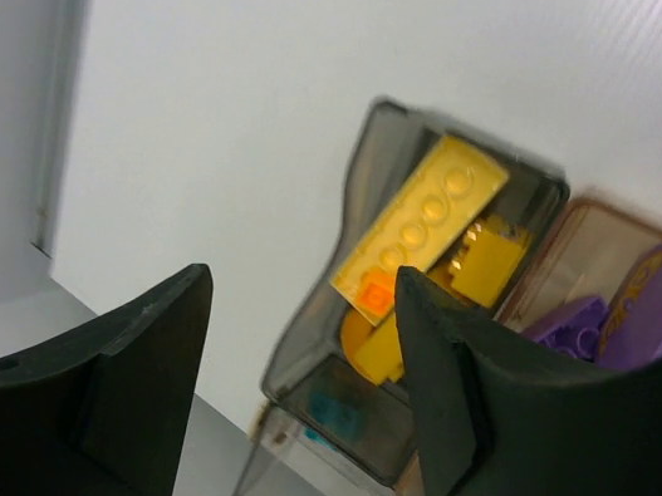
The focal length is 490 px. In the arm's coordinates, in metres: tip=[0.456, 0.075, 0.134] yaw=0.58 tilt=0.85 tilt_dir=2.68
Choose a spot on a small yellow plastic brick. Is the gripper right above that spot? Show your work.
Small yellow plastic brick: pixel (455, 182)
Going straight down, the gripper lands at: (407, 228)
Offset right in the image ≈ 0.021 m
Offset up in the image ≈ 0.022 m
Image right, in the arm's axes = (cos(yaw), sin(yaw)) = (cos(0.58), sin(0.58)) = (0.836, 0.548)
Image up, in the arm's axes = (-sin(yaw), cos(yaw)) = (-0.548, 0.836)
Move = offset right × image right + offset up × image up = 0.021 × (0.836, 0.548) + 0.022 × (-0.548, 0.836) = (0.005, 0.030) m
Target = tip + move = (0.456, 0.075) + (0.005, 0.030) = (0.461, 0.105) m
Distance to move = √(0.005² + 0.030²) = 0.030 m
Lined up (within 0.02 m)? 0.030 ≥ 0.02, so no
